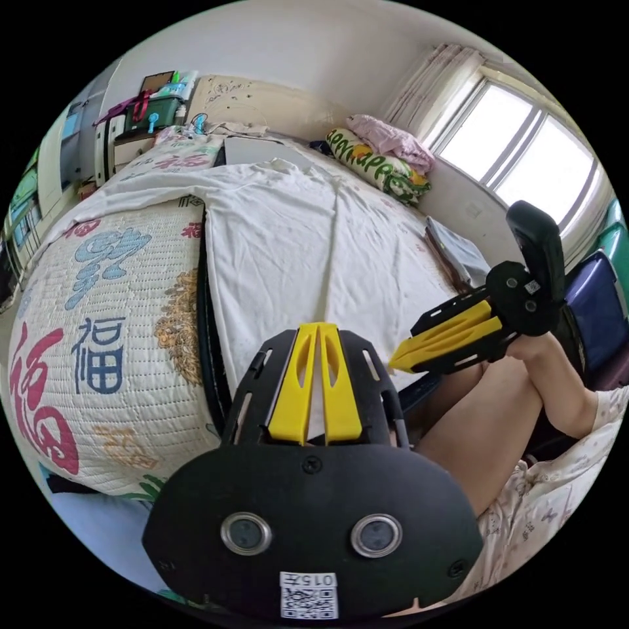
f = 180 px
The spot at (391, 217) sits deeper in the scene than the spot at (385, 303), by 46.6 cm.
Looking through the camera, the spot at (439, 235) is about 75.6 cm away.
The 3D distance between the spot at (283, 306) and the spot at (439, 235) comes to 93.5 cm.
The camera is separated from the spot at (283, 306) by 25.7 cm.
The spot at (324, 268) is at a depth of 33.2 cm.
